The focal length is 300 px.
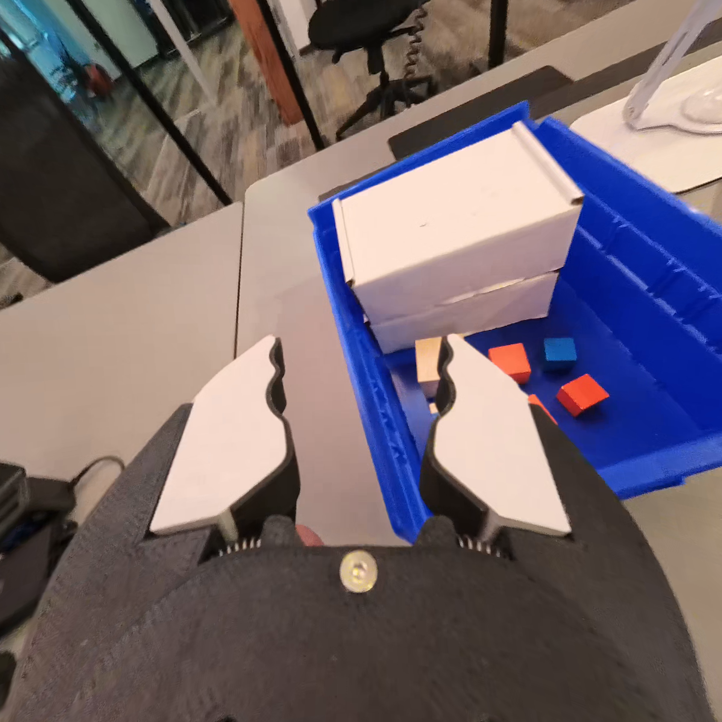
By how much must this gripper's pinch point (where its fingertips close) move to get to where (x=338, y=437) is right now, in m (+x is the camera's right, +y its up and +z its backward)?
(-0.022, -0.084, -0.146)

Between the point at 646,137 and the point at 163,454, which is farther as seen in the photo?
the point at 646,137

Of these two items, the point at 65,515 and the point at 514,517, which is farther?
the point at 65,515

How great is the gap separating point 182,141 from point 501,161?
1.673 meters

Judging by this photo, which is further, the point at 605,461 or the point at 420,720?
the point at 605,461

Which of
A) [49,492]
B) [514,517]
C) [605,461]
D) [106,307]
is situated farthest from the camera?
[106,307]

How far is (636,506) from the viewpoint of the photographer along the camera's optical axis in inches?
7.76

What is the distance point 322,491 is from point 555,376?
0.220 meters

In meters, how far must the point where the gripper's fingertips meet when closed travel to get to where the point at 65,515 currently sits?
0.456

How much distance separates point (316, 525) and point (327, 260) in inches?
9.14

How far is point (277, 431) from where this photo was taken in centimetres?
7.9

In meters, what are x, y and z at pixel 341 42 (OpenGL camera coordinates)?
(-0.087, 1.410, -1.341)

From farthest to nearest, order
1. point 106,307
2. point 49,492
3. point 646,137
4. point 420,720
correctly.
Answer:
1. point 106,307
2. point 49,492
3. point 646,137
4. point 420,720

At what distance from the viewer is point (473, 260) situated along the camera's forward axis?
212mm

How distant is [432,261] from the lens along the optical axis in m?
0.209

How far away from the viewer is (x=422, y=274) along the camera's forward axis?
0.217 m

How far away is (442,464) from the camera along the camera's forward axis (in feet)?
0.231

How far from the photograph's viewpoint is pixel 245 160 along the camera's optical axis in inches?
89.50

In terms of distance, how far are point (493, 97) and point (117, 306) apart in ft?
2.323

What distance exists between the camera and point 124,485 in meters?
0.066

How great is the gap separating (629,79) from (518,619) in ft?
1.982

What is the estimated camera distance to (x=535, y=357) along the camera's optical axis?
0.849 feet

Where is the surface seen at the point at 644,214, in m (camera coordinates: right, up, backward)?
(0.180, 0.093, -0.192)

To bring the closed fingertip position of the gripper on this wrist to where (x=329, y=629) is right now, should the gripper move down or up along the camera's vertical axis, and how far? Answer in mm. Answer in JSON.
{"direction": "down", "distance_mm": 49}

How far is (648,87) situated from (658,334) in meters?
0.278

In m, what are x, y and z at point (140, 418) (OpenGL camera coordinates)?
(-0.287, -0.075, -0.395)

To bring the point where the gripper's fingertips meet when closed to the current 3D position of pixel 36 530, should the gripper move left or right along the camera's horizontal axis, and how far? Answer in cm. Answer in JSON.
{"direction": "left", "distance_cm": 36.7}
